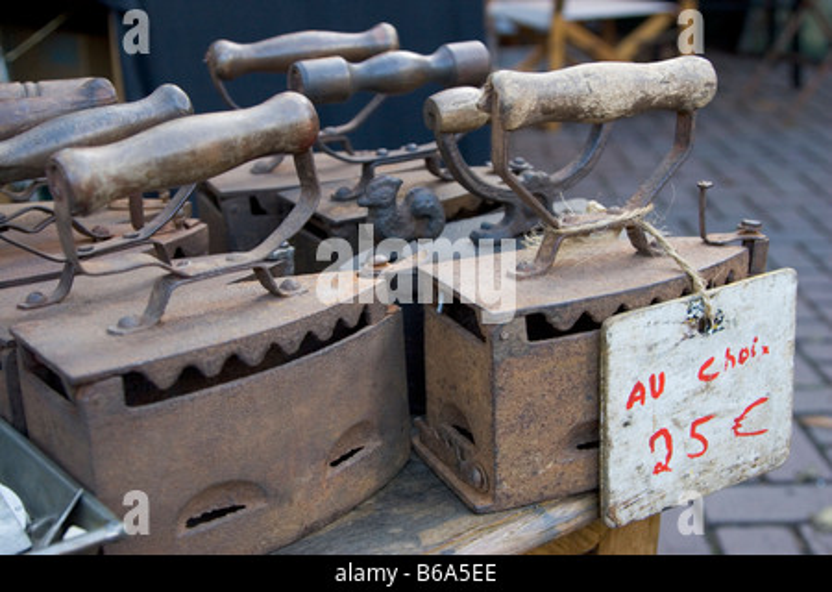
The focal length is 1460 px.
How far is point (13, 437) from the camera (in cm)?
65.8
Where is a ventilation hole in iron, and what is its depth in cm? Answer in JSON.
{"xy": [232, 367], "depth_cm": 67.7}
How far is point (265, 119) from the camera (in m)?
0.644
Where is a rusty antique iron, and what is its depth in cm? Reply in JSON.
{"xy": [213, 357], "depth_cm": 62.2}
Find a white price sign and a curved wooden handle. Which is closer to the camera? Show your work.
White price sign: at (696, 396), depth ≈ 70.4 cm
Curved wooden handle: at (182, 152), depth ≈ 61.9 cm
Depths: 61.9 < 70.4
Closer: curved wooden handle
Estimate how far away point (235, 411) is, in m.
0.633
